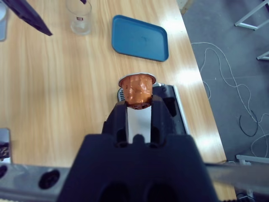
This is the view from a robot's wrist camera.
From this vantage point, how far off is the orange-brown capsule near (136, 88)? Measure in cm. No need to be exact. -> approx. 11 centimeters
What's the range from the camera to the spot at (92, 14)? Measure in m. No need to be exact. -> approx. 0.46 meters
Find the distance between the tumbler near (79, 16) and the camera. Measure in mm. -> approx. 371 millimeters
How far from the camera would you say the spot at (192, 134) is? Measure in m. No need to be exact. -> approx. 0.49 meters
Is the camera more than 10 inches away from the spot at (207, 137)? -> yes
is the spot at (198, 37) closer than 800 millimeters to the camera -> no
